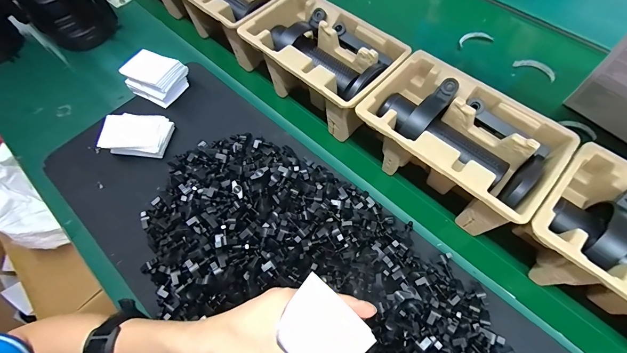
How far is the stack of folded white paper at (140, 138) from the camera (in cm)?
47.0
